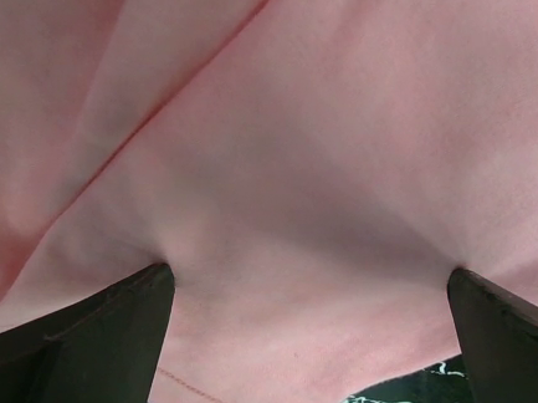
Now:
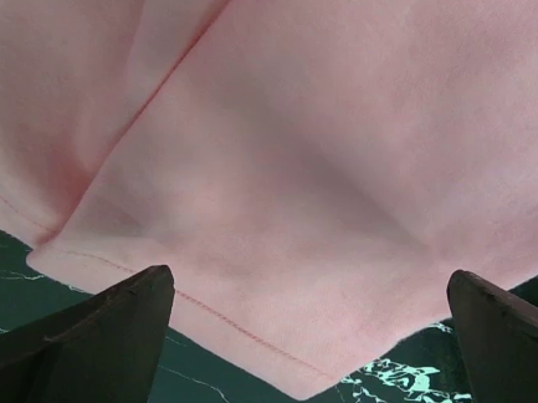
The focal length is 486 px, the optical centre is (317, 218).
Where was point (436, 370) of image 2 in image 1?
out of view
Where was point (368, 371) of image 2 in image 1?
out of view
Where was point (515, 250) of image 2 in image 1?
hidden
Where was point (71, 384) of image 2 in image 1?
on the gripper
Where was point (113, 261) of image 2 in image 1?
hidden
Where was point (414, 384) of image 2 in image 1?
out of view
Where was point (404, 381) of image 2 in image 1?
out of view
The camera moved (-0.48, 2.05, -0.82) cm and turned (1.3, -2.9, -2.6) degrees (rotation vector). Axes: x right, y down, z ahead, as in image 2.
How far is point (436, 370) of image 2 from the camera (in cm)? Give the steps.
In image 1: out of view, so can't triangulate
Depth ~ 21.2 cm
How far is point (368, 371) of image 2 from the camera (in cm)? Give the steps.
In image 1: out of view, so can't triangulate
Depth ~ 21.8 cm
